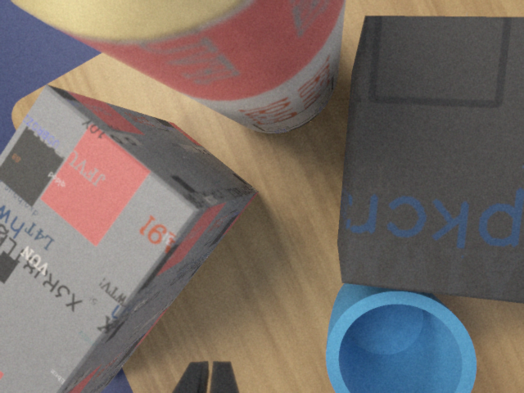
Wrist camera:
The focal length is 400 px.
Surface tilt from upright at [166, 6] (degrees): 45
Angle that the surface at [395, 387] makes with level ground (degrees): 86
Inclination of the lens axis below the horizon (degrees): 80
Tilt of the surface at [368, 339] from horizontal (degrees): 0
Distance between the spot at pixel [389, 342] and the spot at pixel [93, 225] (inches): 5.1
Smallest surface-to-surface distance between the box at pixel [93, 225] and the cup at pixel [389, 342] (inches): 2.0
